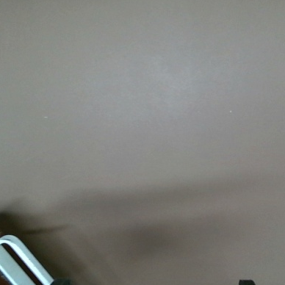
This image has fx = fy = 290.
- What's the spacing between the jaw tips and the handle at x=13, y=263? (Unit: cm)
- Approximately 31.6 centimetres.
